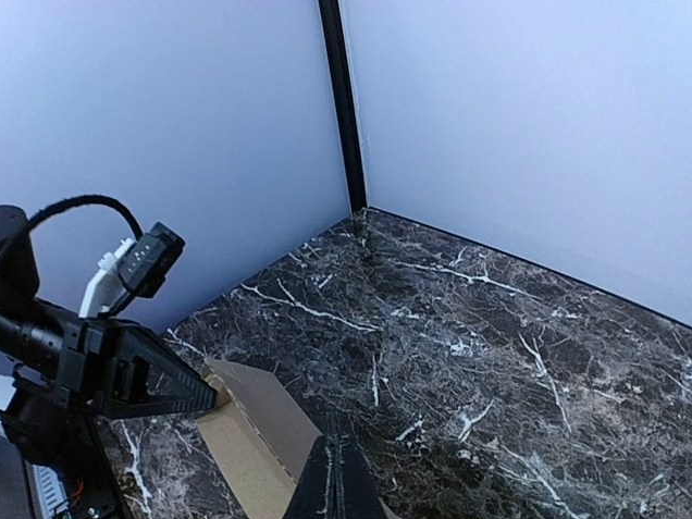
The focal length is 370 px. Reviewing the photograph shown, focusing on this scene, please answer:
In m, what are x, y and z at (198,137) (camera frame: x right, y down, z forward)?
(-0.253, -0.211, 0.585)

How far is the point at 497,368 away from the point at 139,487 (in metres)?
0.480

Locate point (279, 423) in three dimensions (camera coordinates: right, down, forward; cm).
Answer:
(-4.3, 10.7, 22.4)

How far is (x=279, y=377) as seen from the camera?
0.488 metres

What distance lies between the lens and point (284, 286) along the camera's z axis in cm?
65.4

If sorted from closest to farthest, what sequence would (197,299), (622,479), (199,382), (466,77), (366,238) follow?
(199,382) < (622,479) < (466,77) < (197,299) < (366,238)

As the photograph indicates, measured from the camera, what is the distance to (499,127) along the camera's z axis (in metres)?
0.569

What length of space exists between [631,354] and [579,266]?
0.197 metres

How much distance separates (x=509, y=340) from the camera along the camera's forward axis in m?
0.484

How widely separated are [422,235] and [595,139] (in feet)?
1.252

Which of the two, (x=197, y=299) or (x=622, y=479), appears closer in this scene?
(x=622, y=479)

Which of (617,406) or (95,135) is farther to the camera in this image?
(95,135)

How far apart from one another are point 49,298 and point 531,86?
2.763ft

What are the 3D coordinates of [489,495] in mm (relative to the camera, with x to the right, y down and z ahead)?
(149, 243, 313)

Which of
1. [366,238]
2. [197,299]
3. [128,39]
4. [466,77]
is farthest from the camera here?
[366,238]

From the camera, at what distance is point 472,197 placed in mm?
677

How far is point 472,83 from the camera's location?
0.563 metres

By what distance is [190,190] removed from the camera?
0.606 m

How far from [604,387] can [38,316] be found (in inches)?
23.65

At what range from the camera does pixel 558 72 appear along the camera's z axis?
449 mm

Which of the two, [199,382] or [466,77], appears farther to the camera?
[466,77]

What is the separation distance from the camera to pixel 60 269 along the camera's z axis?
47.4 centimetres

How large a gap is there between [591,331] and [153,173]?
2.386 feet
